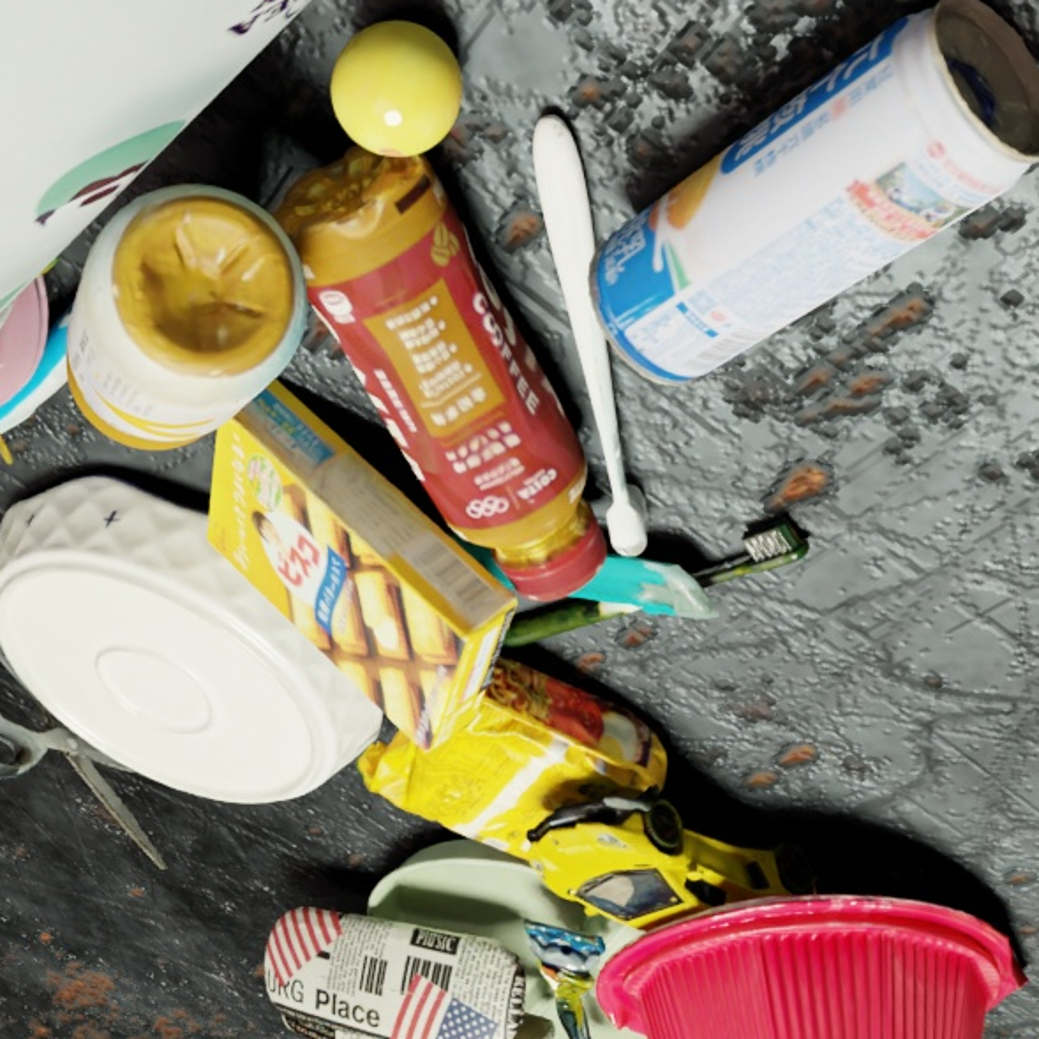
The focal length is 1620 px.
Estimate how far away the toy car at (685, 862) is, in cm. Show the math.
Opposite edges: (560, 806), (795, 894)
True span: about 11.2 cm
Span in the image = sqrt((795 - 560)^2 + (894 - 806)^2) = 251 px
Distance = focal length * true span / span in the image = 1620 * 11.2 / 251 = 72.3 cm
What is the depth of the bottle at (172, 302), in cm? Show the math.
Opposite edges: (185, 184), (185, 446)
True span: about 9.1 cm
Span in the image = 446 - 184 = 262 px
Distance = focal length * true span / span in the image = 1620 * 9.1 / 262 = 56.3 cm
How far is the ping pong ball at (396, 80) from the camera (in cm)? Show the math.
Opposite edges: (396, 20), (396, 158)
True span: about 4.2 cm
Span in the image = 158 - 20 = 138 px
Distance = focal length * true span / span in the image = 1620 * 4.2 / 138 = 49.3 cm
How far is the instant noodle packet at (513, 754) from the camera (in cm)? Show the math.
Opposite edges: (358, 770), (667, 756)
True span: about 14.0 cm
Span in the image = sqrt((667 - 358)^2 + (770 - 756)^2) = 309 px
Distance = focal length * true span / span in the image = 1620 * 14.0 / 309 = 73.4 cm
